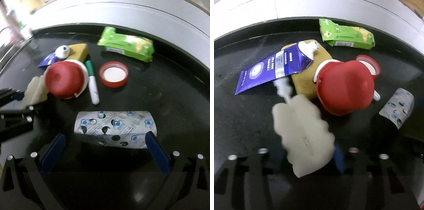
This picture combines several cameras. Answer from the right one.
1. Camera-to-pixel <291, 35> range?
The distance between the lens and pixel <291, 35> is 211 millimeters.
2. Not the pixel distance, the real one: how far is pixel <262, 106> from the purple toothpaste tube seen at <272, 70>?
Pixel <262, 106> and the purple toothpaste tube seen at <272, 70> are 53 millimeters apart.
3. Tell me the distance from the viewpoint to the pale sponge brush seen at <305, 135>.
In this image, the depth of the pale sponge brush seen at <305, 135> is roughly 92 millimeters.
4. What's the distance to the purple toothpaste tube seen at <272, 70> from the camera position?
Relative to the camera, the purple toothpaste tube seen at <272, 70> sits at a depth of 127 millimeters.
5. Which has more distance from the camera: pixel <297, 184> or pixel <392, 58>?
Of pixel <392, 58> and pixel <297, 184>, the more remote from the camera is pixel <392, 58>.
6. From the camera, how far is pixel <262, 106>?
The camera sees pixel <262, 106> at a depth of 135 millimeters.
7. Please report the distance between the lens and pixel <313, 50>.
The camera's distance to pixel <313, 50> comes out to 119 millimeters.
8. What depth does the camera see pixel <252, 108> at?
Pixel <252, 108> sits 132 millimeters from the camera.
